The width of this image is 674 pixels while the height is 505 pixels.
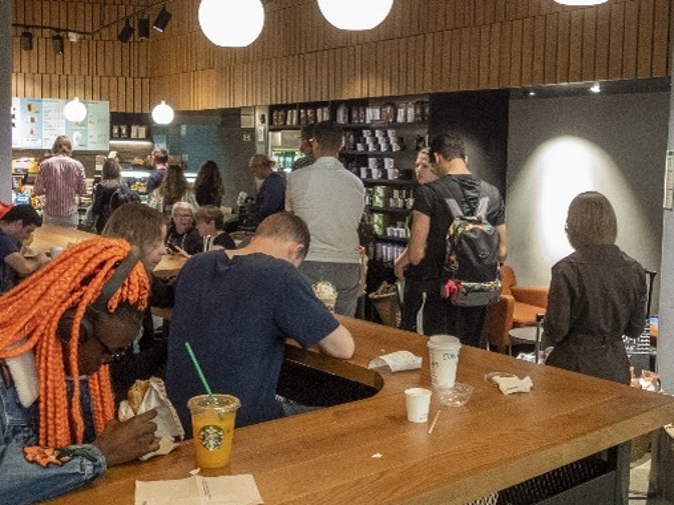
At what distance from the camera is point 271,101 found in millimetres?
11679

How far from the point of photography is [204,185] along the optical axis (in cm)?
936

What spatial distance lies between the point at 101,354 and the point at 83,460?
251 mm

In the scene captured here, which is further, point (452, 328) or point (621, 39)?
point (621, 39)

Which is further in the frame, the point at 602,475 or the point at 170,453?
the point at 602,475

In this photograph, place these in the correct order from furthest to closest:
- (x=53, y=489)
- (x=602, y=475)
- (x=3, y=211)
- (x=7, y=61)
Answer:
(x=7, y=61), (x=3, y=211), (x=602, y=475), (x=53, y=489)

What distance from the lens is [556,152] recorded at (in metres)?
8.06

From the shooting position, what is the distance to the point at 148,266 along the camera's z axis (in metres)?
2.75

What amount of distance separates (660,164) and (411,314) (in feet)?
9.75

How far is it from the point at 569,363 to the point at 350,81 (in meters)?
6.64

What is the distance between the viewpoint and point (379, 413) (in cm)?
258

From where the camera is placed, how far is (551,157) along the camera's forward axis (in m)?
8.12

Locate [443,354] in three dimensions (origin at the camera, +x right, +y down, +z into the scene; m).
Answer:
(0.32, 0.30, 2.76)

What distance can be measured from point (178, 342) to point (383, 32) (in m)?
7.01

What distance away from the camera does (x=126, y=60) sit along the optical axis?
15377 millimetres

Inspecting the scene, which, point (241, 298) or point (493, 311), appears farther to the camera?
point (493, 311)

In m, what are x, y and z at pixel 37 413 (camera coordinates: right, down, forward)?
(-0.63, 0.34, 1.96)

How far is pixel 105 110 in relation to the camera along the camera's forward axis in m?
15.1

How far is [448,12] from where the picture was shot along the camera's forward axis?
28.2ft

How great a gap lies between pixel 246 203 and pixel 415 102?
360 cm

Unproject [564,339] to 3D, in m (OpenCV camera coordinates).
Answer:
(0.96, 0.37, 3.93)

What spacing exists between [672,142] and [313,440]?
10.0 ft

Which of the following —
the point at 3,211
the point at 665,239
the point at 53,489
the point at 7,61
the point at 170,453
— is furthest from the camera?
the point at 7,61
